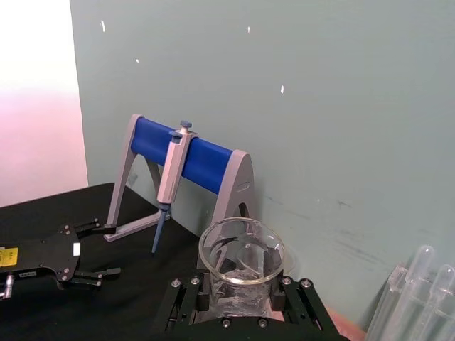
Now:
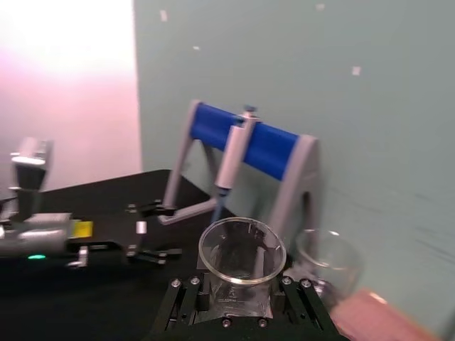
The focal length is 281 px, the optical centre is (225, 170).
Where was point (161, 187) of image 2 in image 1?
[104, 204]
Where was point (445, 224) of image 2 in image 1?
[362, 227]
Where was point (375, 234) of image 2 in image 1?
[307, 239]
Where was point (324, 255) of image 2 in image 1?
hidden
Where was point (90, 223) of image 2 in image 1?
[15, 250]
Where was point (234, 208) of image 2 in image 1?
[181, 220]
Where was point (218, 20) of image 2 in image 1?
[157, 35]
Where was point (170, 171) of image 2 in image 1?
[114, 186]
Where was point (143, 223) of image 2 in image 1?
[79, 244]
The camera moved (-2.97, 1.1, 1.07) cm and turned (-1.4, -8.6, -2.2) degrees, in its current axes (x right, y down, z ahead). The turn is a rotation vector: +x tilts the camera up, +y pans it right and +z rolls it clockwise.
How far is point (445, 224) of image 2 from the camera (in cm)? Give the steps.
Same point in image 1: (362, 227)
Lens distortion: small
Corrected for the turn = (362, 227) rotated by (1.4, 8.6, 2.2) degrees = (415, 231)
Disparity in x = 415 - 445 = -30 px
Pixels from centre = 415 - 225 = 190 px
Depth = (focal length * move right - pixels from centre * move ahead) / disparity = (281 * (-2.97) - 190 * 1.07) / (-30) = (-834.57 - 203.3) / (-30) = -1037.87 / (-30) = 34.6 cm
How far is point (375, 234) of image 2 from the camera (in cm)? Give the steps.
Same point in image 1: (307, 239)
Lens distortion: small
Corrected for the turn = (307, 239) rotated by (1.4, 8.6, 2.2) degrees = (352, 240)
Disparity in x = 352 - 375 = -23 px
Pixels from centre = 352 - 225 = 127 px
Depth = (focal length * move right - pixels from centre * move ahead) / disparity = (281 * (-2.97) - 127 * 1.07) / (-23) = (-834.57 - 135.89) / (-23) = -970.46 / (-23) = 42.2 cm
